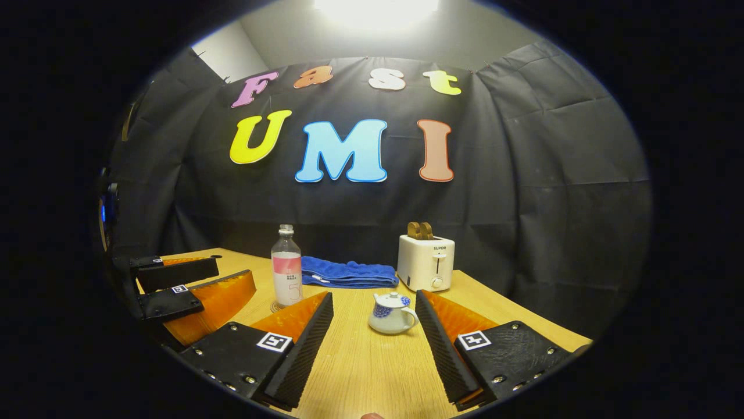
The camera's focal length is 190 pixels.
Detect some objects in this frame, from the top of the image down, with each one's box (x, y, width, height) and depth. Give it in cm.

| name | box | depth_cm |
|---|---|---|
| yellow letter U | [230, 110, 62, 54] | 63.4 |
| blue letter M | [295, 119, 92, 64] | 67.0 |
| clear plastic bottle | [271, 224, 32, 84] | 29.1 |
| white toaster | [397, 235, 58, 57] | 44.3 |
| blue towel | [302, 256, 96, 33] | 51.2 |
| white ceramic teapot | [369, 292, 50, 42] | 25.8 |

